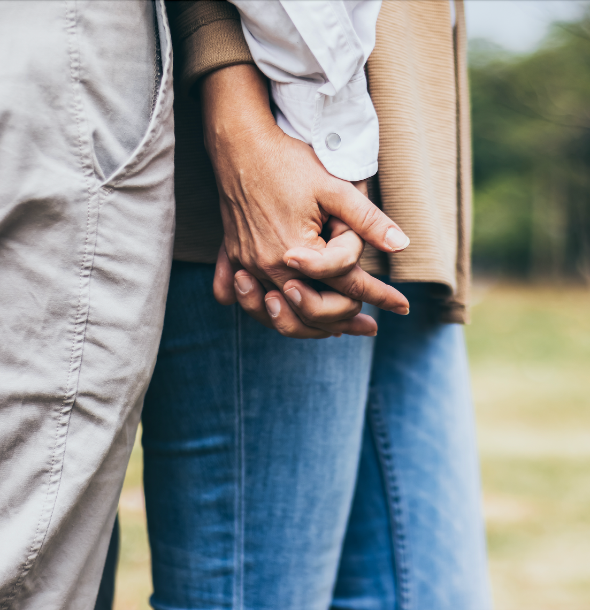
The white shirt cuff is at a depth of 619 millimeters.
